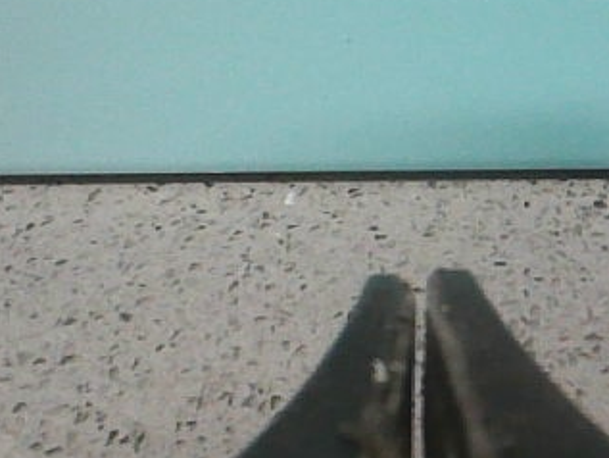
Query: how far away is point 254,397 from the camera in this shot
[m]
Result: about 0.182 m
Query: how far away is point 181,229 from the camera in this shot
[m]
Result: about 0.218 m
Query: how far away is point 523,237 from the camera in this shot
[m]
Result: about 0.201 m
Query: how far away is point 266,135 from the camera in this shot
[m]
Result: about 0.214 m
